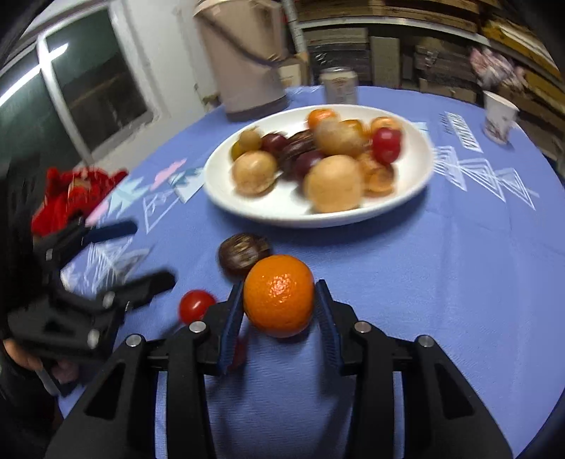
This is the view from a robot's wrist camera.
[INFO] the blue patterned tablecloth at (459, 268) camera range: 5 inches
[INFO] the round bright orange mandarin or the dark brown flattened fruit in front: The round bright orange mandarin
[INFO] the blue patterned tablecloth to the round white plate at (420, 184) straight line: 3 inches
